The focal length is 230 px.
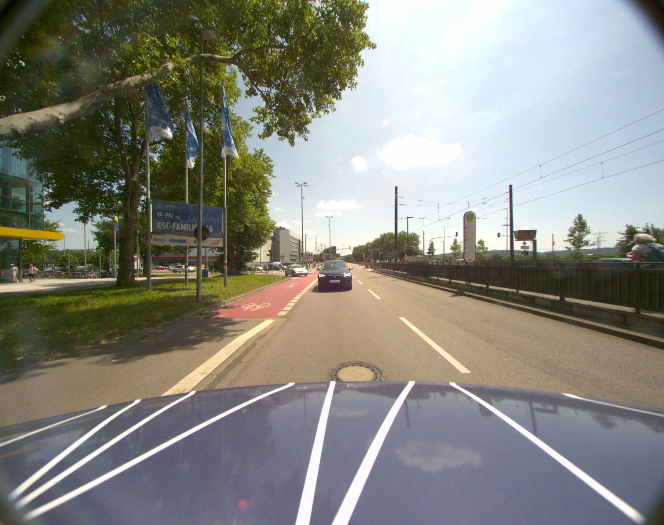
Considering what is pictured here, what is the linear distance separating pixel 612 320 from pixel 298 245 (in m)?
43.0

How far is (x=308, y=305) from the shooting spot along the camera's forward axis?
29.7 ft

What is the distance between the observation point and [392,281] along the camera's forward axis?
18.2 meters

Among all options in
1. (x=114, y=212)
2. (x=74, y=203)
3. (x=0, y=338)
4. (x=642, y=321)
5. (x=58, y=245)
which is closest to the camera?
(x=642, y=321)

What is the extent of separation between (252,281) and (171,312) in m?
10.7

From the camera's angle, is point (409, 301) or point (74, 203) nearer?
point (409, 301)

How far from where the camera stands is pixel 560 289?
19.0ft

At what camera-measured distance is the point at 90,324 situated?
5.62 meters

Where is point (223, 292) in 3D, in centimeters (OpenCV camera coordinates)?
(-531, 131, 1124)

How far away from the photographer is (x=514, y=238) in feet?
76.7

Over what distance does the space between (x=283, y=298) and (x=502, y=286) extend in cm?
873

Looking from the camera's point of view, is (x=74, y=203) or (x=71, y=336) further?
(x=74, y=203)

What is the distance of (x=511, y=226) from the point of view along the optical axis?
23539 millimetres

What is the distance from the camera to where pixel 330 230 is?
2608 inches

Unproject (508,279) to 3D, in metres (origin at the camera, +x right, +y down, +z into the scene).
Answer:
(5.70, 0.48, 7.57)

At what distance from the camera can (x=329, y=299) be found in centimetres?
1033

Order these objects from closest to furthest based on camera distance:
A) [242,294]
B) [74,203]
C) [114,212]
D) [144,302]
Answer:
[144,302]
[242,294]
[114,212]
[74,203]

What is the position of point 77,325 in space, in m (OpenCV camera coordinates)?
(-6.02, 1.43, 5.49)

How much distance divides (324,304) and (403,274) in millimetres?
11838

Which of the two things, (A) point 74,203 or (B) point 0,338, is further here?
(A) point 74,203

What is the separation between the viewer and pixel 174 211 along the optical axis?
36.5 feet

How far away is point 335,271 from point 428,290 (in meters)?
5.09

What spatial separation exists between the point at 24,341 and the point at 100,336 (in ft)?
3.53
